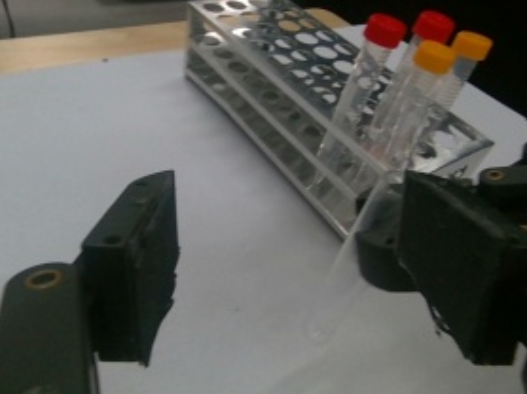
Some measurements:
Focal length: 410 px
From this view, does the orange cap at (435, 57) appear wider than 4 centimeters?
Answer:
no
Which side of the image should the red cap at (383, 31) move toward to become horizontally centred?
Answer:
left
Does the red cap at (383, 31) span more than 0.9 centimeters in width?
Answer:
yes
